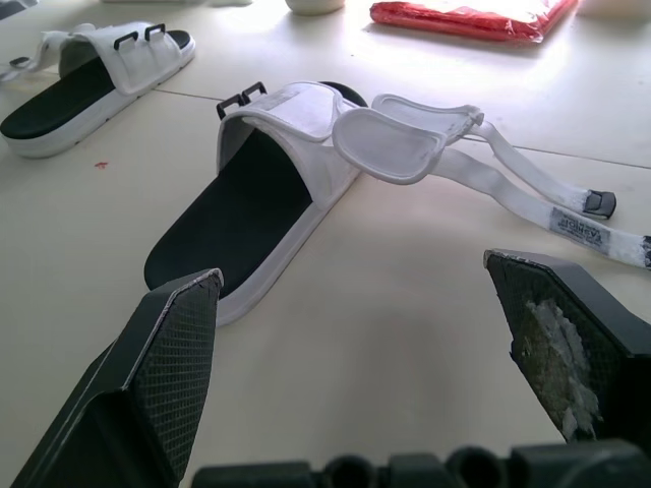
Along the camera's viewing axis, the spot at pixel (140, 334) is 3 inches out.
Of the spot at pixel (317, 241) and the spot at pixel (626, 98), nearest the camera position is the spot at pixel (317, 241).
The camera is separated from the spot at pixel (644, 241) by 7 inches.
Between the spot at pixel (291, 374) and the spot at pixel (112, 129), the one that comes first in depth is the spot at pixel (291, 374).
